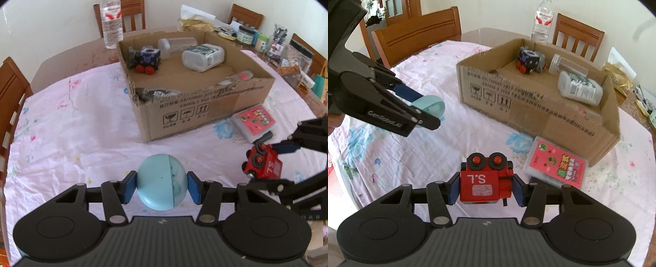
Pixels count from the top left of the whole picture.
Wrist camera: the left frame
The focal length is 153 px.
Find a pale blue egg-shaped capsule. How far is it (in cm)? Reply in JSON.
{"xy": [161, 182], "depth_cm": 13.6}
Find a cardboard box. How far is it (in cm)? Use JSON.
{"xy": [205, 110], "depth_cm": 20.6}
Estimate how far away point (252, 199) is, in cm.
7.7
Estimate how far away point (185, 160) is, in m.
0.207
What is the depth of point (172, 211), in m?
0.169
